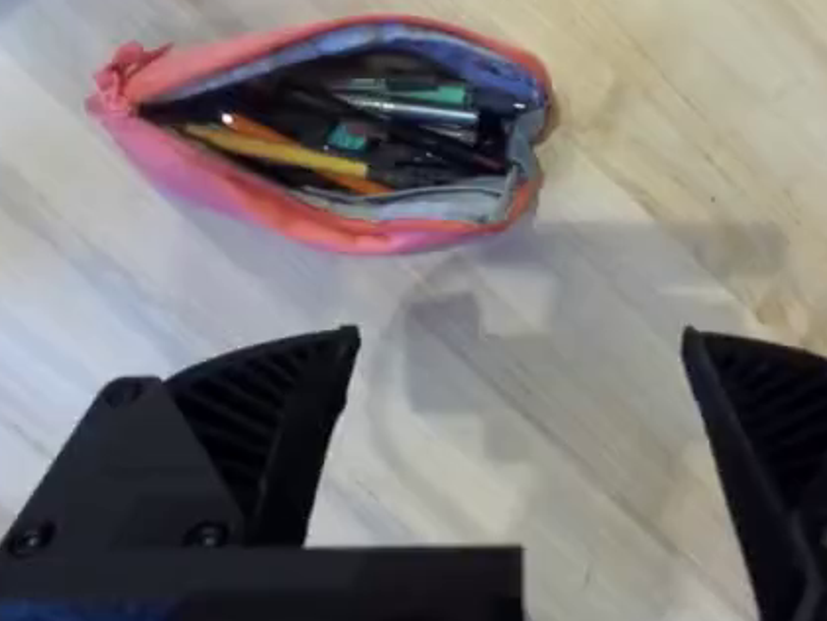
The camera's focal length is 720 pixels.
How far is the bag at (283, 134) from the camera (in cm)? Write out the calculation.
Real size ≈ 20.9 cm
Edges: (110, 134), (543, 134)
Apparent size = 543 − 110 = 433 px
Distance = focal length × real size ÷ apparent size = 720 × 20.9 ÷ 433 = 34.8 cm
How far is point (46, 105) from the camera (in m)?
0.404
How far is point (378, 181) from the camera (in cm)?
37.8
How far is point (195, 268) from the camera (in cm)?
41.3
